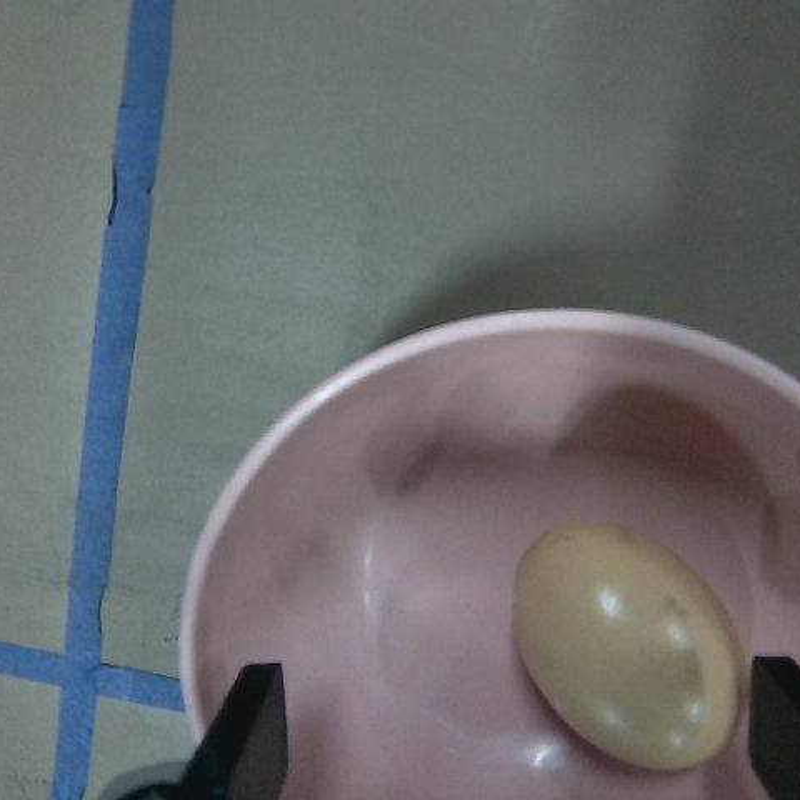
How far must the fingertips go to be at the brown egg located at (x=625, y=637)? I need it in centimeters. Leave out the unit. 2.5
